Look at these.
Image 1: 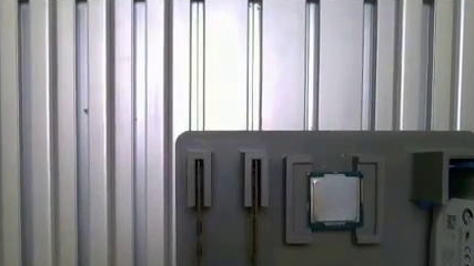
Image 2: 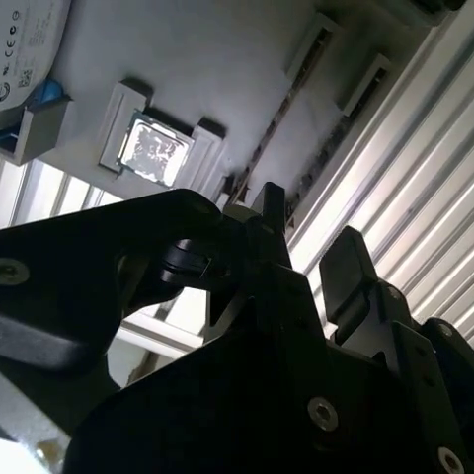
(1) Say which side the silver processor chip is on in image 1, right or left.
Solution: right
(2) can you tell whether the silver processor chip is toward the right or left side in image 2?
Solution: left
